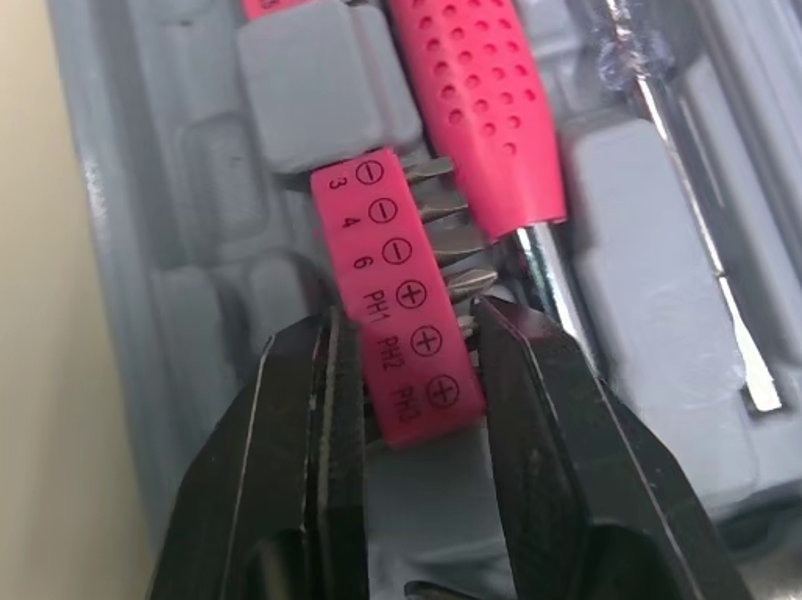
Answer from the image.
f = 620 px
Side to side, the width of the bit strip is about 0.6 inches.
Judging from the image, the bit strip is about 1.9 inches long.
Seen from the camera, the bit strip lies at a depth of 4.0 inches.
